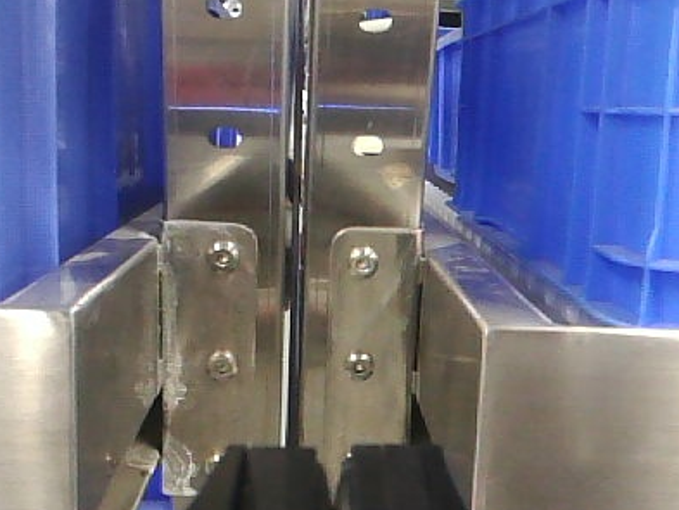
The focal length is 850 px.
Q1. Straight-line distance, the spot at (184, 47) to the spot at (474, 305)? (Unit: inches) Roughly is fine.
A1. about 5 in

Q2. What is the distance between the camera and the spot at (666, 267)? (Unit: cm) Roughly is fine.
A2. about 30 cm

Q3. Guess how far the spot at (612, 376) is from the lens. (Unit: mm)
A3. about 233 mm

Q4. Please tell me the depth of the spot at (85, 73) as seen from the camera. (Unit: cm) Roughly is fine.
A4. about 35 cm

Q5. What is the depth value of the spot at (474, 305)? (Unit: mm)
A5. about 275 mm

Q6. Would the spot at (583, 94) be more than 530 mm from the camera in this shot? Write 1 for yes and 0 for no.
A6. 0

